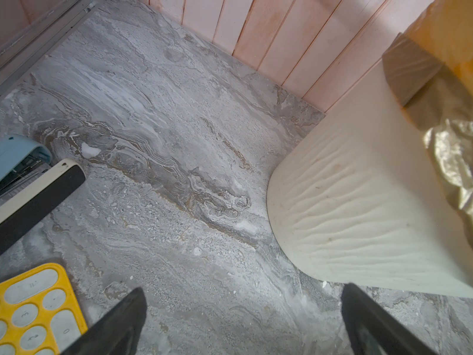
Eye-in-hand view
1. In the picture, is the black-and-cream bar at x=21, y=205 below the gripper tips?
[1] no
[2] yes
1
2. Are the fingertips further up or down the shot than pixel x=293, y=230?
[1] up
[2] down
2
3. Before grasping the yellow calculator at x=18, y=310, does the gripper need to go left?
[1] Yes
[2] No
1
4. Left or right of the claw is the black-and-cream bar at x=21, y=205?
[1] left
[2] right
1
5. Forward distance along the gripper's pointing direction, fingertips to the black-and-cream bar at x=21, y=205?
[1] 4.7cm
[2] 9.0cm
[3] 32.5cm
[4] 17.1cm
2
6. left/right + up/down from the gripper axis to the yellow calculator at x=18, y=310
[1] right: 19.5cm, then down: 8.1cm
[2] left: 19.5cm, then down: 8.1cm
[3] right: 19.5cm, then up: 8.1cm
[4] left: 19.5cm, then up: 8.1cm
2
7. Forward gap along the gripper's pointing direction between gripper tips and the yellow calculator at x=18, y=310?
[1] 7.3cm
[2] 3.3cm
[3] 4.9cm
3
